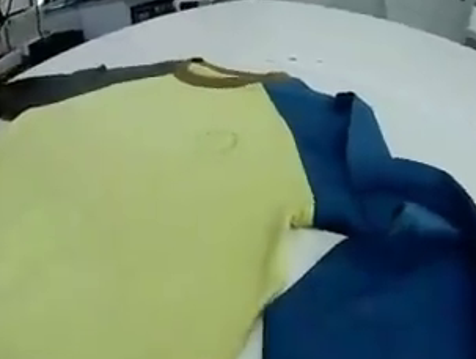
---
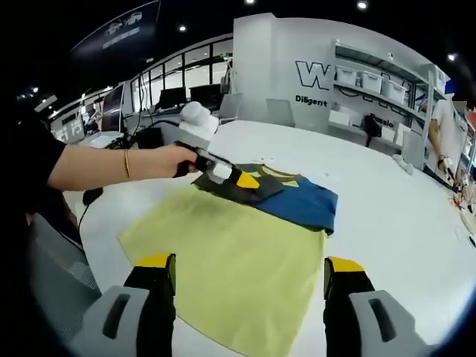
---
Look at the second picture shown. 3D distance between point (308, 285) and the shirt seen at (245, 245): 128 mm.
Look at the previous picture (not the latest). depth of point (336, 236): 170 mm.
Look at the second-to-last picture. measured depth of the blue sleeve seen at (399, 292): 138 mm.
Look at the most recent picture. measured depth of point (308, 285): 188 mm.
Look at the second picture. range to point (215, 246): 253 mm.
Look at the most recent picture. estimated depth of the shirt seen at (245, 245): 257 mm.
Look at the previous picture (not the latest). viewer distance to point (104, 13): 1904 mm.
